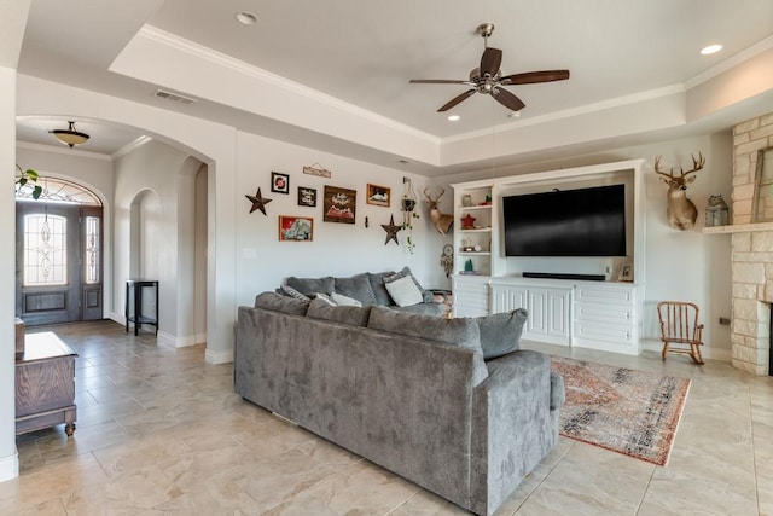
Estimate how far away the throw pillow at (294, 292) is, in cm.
422.7
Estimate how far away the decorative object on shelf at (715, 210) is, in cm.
446.5
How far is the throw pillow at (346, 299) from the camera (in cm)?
451.6
